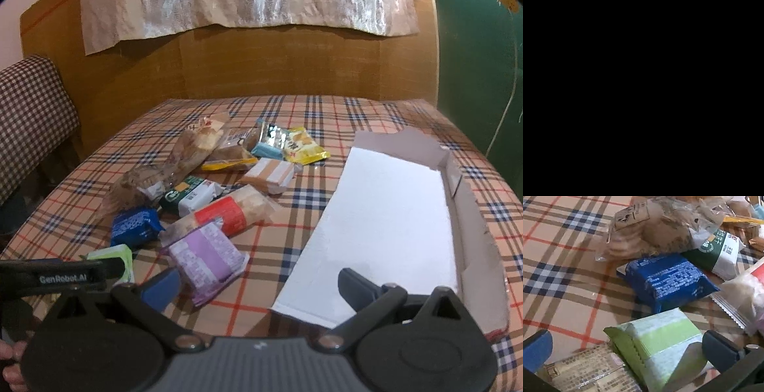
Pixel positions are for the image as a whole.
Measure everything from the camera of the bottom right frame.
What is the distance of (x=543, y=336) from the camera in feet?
0.400

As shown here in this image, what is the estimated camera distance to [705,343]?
0.130m

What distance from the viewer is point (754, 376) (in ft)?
0.271

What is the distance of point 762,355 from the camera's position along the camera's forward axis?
9.2 centimetres

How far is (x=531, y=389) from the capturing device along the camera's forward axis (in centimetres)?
6.6

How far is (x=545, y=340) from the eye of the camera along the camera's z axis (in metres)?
0.123
